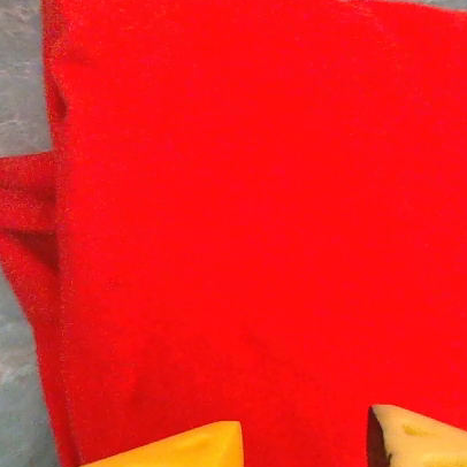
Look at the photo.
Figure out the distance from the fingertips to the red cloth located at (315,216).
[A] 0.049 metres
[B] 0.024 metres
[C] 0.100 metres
[C]

